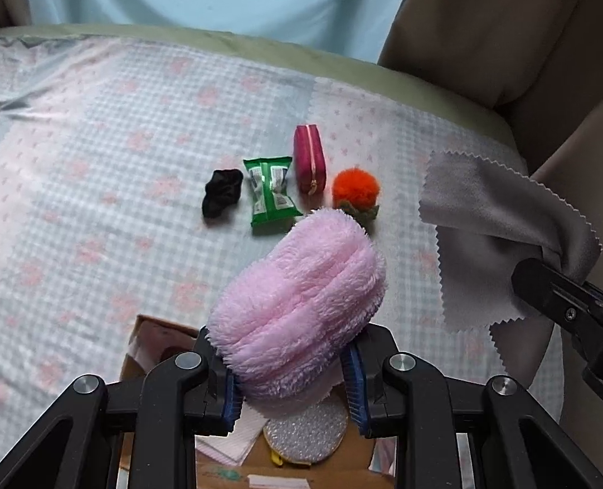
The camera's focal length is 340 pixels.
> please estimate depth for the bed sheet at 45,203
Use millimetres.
about 447 mm
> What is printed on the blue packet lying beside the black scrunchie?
The packet is green, not blue.
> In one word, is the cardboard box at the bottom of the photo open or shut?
Open
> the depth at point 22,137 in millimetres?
about 482 mm
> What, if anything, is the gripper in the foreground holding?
The gripper is holding a fluffy pink fabric item.
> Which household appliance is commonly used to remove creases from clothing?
An iron
